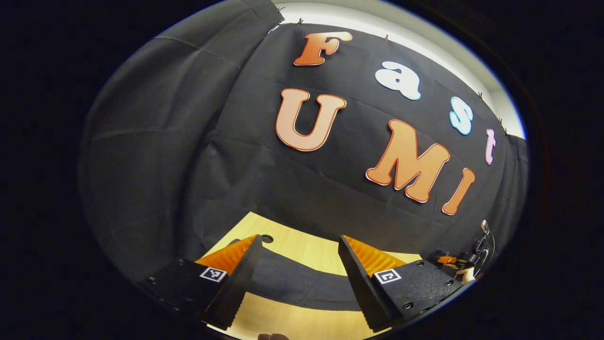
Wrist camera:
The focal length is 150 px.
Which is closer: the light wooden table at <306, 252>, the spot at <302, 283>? The spot at <302, 283>.
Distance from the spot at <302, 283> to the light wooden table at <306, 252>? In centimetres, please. About 19.3 cm.
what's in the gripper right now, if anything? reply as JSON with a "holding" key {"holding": null}
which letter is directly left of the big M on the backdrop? the letter U
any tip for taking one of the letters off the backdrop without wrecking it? Grip it gently by its edges and ease it off slowly so it doesn't bend or tear.
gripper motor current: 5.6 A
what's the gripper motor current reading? The gripper motor current reads 5.6 A.
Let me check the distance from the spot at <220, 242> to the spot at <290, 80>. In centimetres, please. About 86.1 cm.
